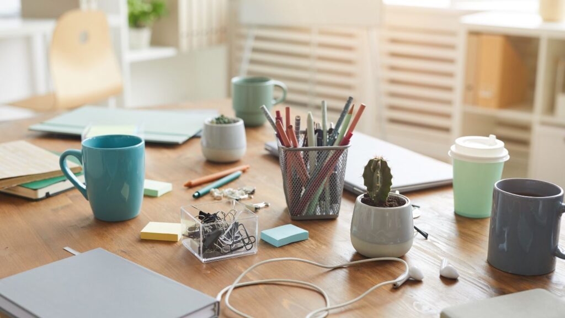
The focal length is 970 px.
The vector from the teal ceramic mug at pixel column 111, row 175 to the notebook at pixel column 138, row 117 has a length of 0.5 m.
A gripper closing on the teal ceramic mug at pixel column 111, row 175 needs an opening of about 0.1 m.
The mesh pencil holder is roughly 0.1 m across.
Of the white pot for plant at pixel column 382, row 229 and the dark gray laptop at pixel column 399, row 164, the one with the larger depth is the dark gray laptop.
